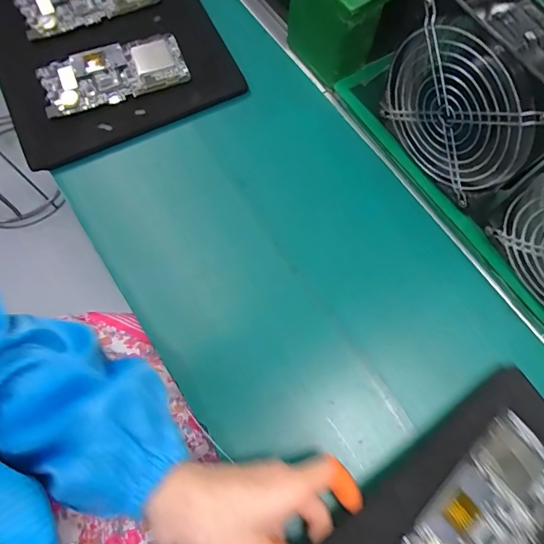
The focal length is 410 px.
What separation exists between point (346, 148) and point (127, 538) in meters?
0.503

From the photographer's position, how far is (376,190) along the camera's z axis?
63.2 centimetres

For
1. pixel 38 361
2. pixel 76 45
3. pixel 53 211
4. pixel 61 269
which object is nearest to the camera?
pixel 38 361

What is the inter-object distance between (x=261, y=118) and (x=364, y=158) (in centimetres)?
17.5

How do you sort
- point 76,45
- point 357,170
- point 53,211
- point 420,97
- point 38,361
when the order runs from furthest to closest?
1. point 53,211
2. point 357,170
3. point 76,45
4. point 420,97
5. point 38,361

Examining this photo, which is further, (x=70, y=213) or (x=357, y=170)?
(x=70, y=213)

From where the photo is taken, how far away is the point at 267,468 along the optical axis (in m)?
0.297

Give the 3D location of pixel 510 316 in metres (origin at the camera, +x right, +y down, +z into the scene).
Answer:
(0.408, 0.077, 0.698)

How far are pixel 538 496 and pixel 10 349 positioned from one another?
429 millimetres

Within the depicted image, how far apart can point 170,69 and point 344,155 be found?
0.251 meters

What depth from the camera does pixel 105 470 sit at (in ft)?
0.868

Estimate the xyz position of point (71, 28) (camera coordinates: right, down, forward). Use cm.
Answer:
(-24.5, -29.8, 50.0)

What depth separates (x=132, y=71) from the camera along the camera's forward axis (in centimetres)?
46.0

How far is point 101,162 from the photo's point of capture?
0.461 meters

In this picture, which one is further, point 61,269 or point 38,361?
point 61,269

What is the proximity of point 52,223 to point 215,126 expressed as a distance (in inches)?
39.93

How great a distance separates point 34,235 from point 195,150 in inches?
40.54

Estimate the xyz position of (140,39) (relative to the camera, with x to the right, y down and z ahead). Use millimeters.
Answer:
(-155, -273, 481)

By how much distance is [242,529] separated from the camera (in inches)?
10.51

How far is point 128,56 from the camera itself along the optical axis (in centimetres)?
48.3

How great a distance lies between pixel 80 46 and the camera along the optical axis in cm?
47.5

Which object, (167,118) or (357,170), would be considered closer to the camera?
(167,118)

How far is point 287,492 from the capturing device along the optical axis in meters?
0.277
